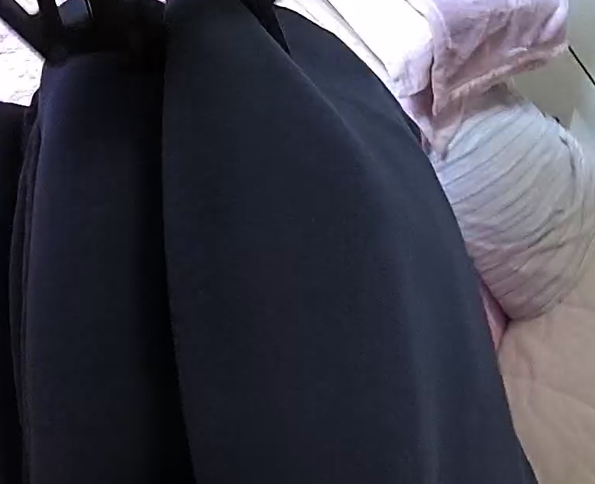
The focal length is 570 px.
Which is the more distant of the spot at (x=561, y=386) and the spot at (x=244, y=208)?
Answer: spot at (x=561, y=386)
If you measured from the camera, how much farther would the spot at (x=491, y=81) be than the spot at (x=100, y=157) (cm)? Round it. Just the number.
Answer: 58
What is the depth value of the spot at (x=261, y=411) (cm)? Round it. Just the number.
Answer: 11
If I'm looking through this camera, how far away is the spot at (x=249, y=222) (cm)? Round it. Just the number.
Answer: 12
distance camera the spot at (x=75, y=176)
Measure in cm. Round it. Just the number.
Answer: 14
